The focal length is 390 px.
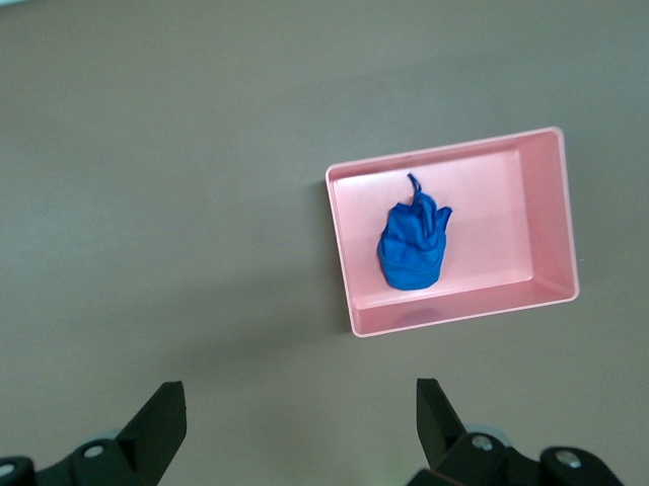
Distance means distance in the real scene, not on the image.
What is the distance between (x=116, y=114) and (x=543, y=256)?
69.8 centimetres

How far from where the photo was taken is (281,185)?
61.8 cm

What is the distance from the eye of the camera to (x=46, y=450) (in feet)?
2.186

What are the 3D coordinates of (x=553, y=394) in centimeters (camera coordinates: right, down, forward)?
(38.4, 25.5, 66.0)

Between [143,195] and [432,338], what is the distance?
1.709 ft

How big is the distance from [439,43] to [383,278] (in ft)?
1.229

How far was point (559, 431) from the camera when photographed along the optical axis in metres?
0.667

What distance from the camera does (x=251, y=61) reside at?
0.596 metres

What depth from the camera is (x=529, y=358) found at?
2.140 ft

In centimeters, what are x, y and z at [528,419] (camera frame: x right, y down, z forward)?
(34.5, 30.0, 66.5)

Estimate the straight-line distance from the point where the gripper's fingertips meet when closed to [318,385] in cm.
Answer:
52.3

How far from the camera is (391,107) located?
60.5cm

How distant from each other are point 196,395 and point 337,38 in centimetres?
61.7

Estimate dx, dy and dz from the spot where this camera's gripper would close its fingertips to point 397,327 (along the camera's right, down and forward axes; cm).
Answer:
(11.1, 5.9, 39.6)

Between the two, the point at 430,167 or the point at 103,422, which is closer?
the point at 430,167

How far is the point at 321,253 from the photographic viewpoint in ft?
2.069

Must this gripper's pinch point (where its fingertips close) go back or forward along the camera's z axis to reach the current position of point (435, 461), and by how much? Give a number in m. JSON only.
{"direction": "back", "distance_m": 0.042}

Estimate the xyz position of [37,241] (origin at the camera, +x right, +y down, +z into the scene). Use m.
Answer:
(-0.467, -0.005, 0.626)

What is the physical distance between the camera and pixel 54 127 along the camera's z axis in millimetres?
606

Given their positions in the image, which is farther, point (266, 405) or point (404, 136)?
point (266, 405)

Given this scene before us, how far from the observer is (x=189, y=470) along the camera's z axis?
2.204 feet

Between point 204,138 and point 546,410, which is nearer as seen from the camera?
point 204,138

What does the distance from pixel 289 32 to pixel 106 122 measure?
31.4 cm

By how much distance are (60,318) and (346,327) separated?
0.471m

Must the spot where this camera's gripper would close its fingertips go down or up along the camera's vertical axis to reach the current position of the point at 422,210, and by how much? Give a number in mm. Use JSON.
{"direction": "up", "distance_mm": 112}
